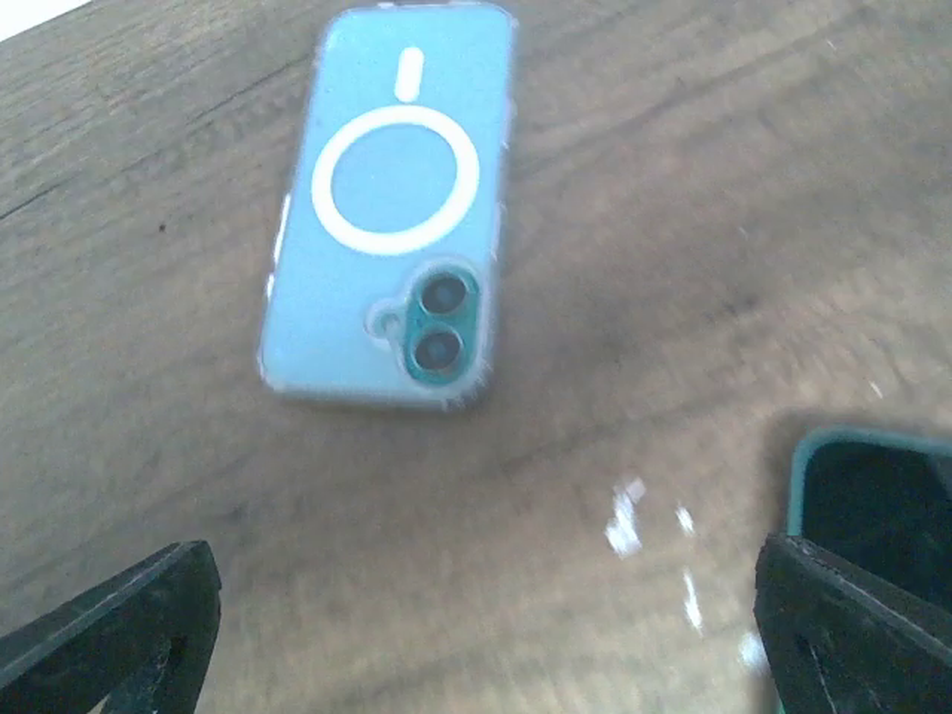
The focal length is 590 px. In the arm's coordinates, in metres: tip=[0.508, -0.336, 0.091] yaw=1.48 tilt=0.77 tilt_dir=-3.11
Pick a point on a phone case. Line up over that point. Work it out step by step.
Phone case: pixel (381, 283)
Spot straight below the gripper: (516, 568)
Error right in the picture ≈ -0.039 m
Error up in the picture ≈ 0.085 m
Picture right, in the arm's axes = (cos(yaw), sin(yaw)) = (cos(1.48), sin(1.48)) = (0.091, 0.996)
Picture up, in the arm's axes = (-sin(yaw), cos(yaw)) = (-0.996, 0.091)
Move = error right · picture right + error up · picture up = -0.039 · (0.091, 0.996) + 0.085 · (-0.996, 0.091) = (-0.088, -0.031) m
Goal = tip + move = (0.508, -0.336) + (-0.088, -0.031) = (0.420, -0.367) m
Distance to move = √((-0.088)² + (-0.031)²) = 0.093 m
Lined up to begin with (within 0.02 m)? 0.093 ≥ 0.02, so no
